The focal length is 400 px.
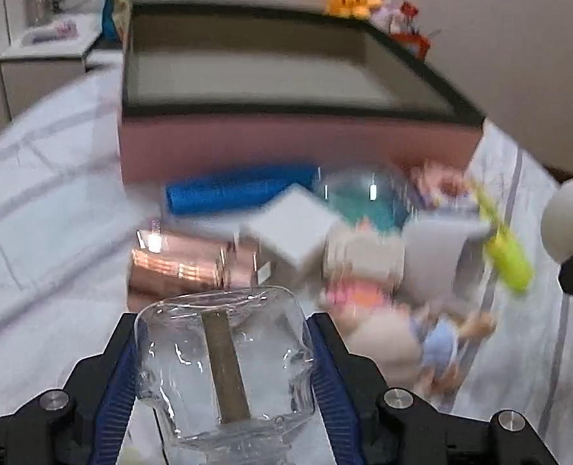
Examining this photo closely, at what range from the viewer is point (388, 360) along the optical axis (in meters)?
0.160

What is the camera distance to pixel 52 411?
0.207ft

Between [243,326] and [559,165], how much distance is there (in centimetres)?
251.5

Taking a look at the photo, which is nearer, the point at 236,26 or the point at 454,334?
the point at 454,334

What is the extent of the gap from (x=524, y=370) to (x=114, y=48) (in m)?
1.260

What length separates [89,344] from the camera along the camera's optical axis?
0.158 metres

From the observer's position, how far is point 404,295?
221 millimetres

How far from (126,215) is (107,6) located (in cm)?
115.5

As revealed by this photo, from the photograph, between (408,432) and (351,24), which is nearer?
(408,432)

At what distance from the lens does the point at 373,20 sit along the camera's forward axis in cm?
116.3

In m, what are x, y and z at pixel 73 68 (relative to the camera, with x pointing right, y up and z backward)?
(-0.607, 0.483, -0.973)

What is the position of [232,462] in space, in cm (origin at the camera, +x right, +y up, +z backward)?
(-1.2, -5.9, -8.9)

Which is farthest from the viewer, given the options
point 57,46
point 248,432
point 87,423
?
point 57,46

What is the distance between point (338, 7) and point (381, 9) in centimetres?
14.6

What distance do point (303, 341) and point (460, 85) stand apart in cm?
178.0

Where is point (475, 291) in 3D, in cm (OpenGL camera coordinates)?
(12.3, -3.8, -23.6)

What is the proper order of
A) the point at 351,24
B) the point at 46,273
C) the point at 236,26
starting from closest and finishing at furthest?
the point at 46,273, the point at 236,26, the point at 351,24

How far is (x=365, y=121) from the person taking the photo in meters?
0.258

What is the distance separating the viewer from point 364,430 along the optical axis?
0.233 feet

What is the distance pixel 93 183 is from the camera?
0.227 meters

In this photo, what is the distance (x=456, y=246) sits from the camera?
0.645ft

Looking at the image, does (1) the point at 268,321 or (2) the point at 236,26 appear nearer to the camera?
(1) the point at 268,321

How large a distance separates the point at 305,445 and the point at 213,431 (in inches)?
2.99
